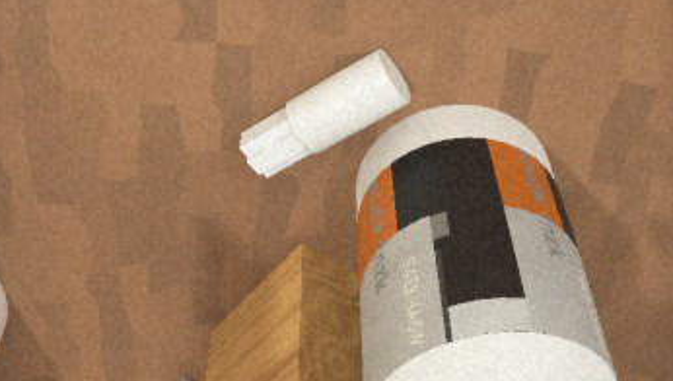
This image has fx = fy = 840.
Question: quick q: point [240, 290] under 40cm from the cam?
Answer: Yes

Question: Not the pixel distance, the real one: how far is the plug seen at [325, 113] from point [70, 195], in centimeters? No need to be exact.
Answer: 8cm

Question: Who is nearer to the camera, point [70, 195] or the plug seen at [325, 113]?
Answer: The plug seen at [325, 113]

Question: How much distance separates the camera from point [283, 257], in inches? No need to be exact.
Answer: 10in

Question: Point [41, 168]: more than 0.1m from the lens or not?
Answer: Yes

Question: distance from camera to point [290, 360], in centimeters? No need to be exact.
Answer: 21cm

